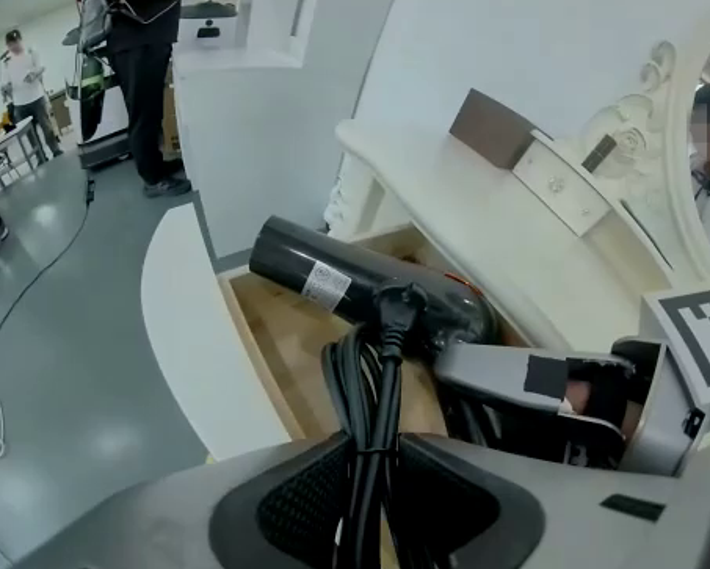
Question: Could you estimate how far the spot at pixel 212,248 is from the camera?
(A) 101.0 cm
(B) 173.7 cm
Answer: (A)

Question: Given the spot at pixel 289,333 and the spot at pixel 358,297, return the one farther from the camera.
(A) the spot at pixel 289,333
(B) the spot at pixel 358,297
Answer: (A)

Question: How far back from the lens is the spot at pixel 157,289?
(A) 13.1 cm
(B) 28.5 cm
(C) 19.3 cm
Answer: (A)

